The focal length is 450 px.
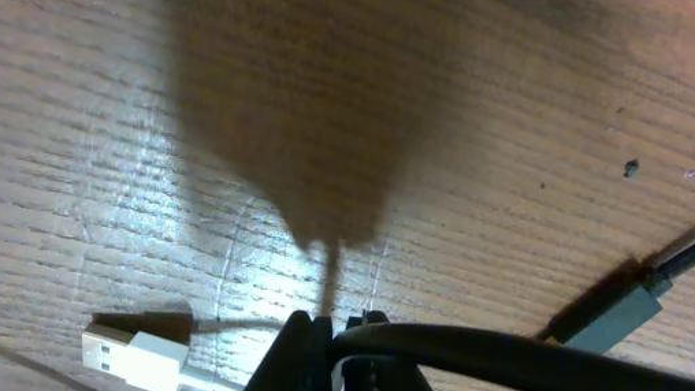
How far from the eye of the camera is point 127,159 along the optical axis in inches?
3.75

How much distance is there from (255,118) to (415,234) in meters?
0.048

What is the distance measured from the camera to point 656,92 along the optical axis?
10.3 cm

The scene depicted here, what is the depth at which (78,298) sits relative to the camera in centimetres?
10.9

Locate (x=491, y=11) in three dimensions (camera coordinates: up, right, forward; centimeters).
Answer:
(3.8, 3.0, 9.1)

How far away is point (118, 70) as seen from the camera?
3.44 inches

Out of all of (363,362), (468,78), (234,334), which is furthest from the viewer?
(234,334)

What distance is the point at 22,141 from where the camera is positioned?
91 mm

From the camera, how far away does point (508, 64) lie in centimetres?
9.6

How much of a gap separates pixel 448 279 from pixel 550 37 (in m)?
0.064

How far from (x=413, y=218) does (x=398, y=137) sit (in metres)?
0.021

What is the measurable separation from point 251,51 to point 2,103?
0.052m

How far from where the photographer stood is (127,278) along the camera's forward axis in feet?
0.354

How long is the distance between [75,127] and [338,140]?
0.182ft

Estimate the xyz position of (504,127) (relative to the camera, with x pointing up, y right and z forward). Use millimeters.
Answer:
(16, 36, 103)

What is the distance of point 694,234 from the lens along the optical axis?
0.402ft

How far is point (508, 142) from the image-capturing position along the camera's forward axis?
104mm

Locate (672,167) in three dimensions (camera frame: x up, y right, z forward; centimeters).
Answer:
(0.7, 8.2, 11.3)

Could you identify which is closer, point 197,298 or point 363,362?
point 363,362

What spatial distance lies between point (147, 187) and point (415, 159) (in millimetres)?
61

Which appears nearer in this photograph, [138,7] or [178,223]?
[138,7]

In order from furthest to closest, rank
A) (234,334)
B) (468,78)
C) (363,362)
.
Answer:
1. (234,334)
2. (468,78)
3. (363,362)

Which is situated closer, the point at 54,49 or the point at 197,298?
the point at 54,49
